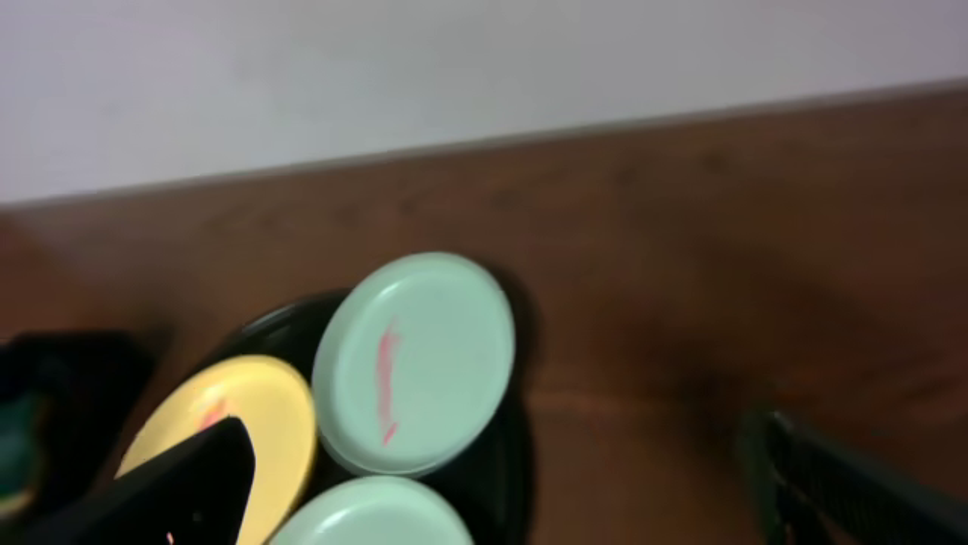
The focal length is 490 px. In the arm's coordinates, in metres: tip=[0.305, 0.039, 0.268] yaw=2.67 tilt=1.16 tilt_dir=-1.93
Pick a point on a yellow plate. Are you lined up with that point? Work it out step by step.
Yellow plate: pixel (250, 386)
Spot straight below the gripper: below the image
Gap right in the image ~ -0.287 m
Gap up in the image ~ 0.180 m
Image right, in the arm's axes = (cos(yaw), sin(yaw)) = (cos(2.67), sin(2.67)) = (-0.891, 0.454)
Image up, in the arm's axes = (-sin(yaw), cos(yaw)) = (-0.454, -0.891)
Move = gap right * image right + gap up * image up = -0.287 * (-0.891, 0.454) + 0.180 * (-0.454, -0.891) = (0.174, -0.291) m
Goal = tip + move = (0.305, 0.039) + (0.174, -0.291) = (0.479, -0.252) m
Length of the move = sqrt(0.174**2 + (-0.291)**2) = 0.339 m
Lined up (within 0.02 m)? 0.339 >= 0.02, so no
